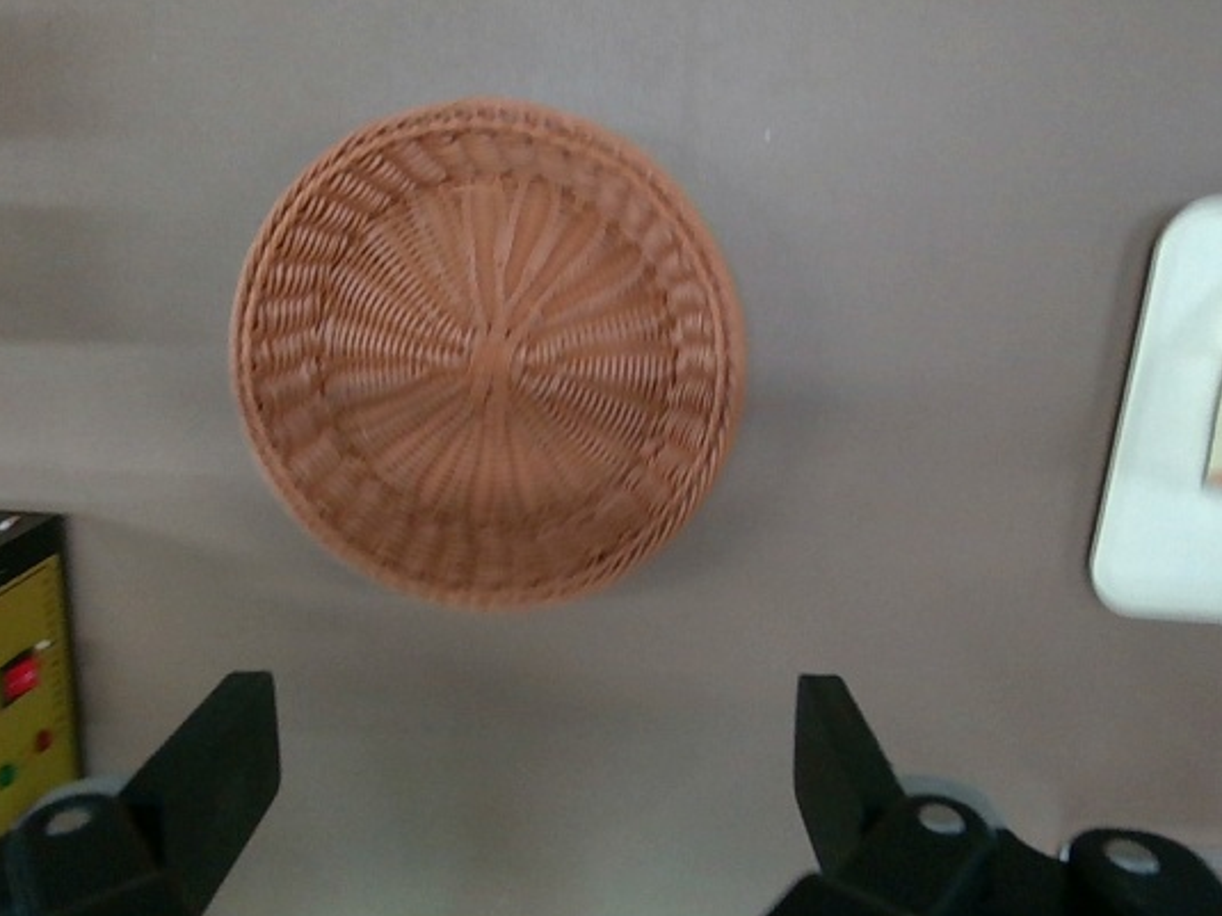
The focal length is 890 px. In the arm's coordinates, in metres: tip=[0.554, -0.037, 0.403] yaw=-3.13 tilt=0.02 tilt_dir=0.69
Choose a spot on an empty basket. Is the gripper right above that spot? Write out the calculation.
Empty basket: pixel (489, 352)
Spot straight below the gripper: (596, 376)
Gap right in the image ≈ -0.065 m
Gap up in the image ≈ 0.016 m
Image right, in the arm's axes = (cos(yaw), sin(yaw)) = (cos(-3.13), sin(-3.13)) = (-1.000, -0.012)
Image up, in the arm's axes = (-sin(yaw), cos(yaw)) = (0.012, -1.000)
Move = gap right × image right + gap up × image up = -0.065 × (-1.000, -0.012) + 0.016 × (0.012, -1.000) = (0.065, -0.015) m
Goal = tip + move = (0.554, -0.037) + (0.065, -0.015) = (0.619, -0.052) m
Distance to move = √(0.065² + (-0.015)²) = 0.067 m
Lined up (within 0.02 m)? 0.067 ≥ 0.02, so no
